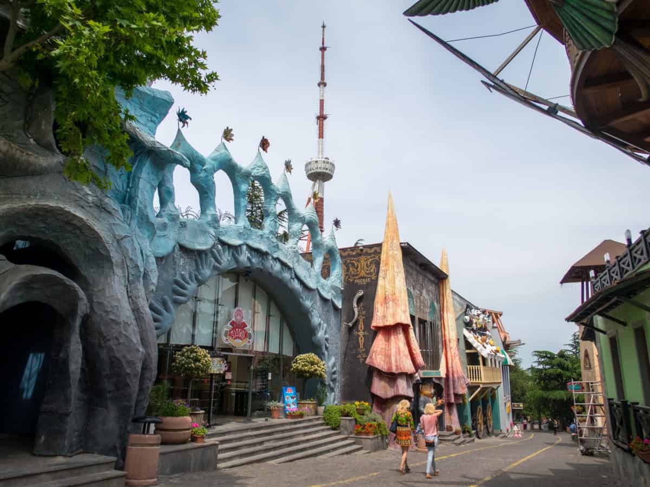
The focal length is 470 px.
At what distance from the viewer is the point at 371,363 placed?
17688 mm

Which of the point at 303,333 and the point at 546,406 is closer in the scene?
the point at 303,333

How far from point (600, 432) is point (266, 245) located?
1569 centimetres

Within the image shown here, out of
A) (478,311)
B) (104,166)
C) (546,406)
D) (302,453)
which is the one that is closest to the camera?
(104,166)

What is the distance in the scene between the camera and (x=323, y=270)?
20.2 metres

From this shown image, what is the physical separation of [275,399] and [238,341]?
3716 mm

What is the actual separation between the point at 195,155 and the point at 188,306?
13.9 feet

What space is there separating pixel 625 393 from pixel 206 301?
11705mm

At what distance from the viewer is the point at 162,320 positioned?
11.1m

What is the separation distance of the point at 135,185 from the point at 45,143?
238cm

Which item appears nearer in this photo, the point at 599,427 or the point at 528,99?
the point at 528,99

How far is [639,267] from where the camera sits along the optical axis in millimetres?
10242

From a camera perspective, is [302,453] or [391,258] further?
[391,258]

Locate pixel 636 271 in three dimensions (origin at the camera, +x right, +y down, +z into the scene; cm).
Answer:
(683, 61, 1034)

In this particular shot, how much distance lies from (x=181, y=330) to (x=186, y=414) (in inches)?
125

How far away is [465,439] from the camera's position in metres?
22.8

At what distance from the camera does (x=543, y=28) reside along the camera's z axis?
755cm

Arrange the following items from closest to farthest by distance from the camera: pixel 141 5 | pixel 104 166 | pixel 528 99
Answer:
pixel 141 5, pixel 528 99, pixel 104 166

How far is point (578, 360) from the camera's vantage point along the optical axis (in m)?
41.6

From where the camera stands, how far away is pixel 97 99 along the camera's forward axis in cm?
586

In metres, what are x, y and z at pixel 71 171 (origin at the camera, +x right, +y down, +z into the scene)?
(-3.41, -0.97, 6.36)

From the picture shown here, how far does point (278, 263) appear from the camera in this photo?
51.4ft

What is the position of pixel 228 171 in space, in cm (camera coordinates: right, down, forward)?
(-279, -210, 1371)
